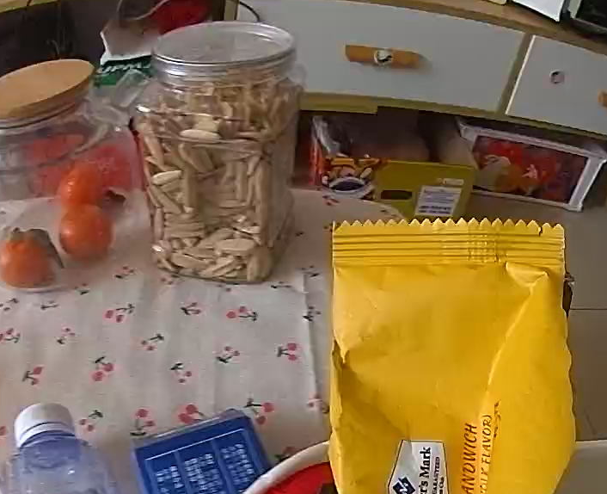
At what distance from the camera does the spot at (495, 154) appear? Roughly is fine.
102 cm.
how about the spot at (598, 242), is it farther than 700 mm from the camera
Yes.
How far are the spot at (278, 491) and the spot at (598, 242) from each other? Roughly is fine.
106 cm.
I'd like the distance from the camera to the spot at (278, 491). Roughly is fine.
17 cm.
